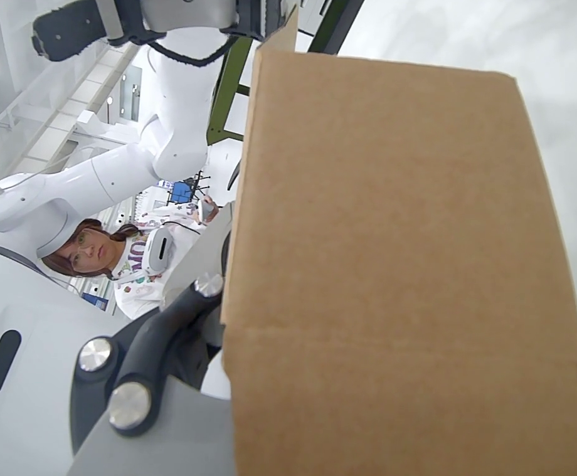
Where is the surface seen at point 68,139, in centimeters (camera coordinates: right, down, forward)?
(-392.3, -172.4, 466.3)

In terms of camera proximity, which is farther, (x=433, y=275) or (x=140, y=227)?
(x=140, y=227)

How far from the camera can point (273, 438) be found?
54 millimetres

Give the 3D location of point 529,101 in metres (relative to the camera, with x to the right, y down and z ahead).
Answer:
(0.184, -0.102, 0.221)

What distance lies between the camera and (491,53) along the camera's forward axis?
0.249m

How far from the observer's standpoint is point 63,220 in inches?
18.78

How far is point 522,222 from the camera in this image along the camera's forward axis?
0.250ft

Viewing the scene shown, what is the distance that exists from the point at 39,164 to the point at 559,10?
6.150m

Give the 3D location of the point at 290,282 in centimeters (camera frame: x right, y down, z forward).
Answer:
(0.0, 0.9, 6.3)

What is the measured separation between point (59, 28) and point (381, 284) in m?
0.172

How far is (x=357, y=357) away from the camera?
60 mm

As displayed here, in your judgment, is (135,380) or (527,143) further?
(527,143)

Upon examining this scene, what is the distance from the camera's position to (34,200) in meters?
0.424

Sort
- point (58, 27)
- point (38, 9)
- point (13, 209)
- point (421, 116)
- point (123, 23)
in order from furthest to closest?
1. point (38, 9)
2. point (13, 209)
3. point (123, 23)
4. point (58, 27)
5. point (421, 116)

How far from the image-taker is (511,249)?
0.074m

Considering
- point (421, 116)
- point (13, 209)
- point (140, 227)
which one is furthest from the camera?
point (140, 227)

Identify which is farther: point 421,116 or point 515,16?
point 515,16

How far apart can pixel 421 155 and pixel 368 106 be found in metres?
0.020

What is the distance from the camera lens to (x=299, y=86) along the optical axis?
3.16 inches

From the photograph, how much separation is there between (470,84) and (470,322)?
2.76 inches

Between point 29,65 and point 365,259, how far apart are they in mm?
6347

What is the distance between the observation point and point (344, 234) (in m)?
0.068

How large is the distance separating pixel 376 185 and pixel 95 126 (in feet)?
20.379
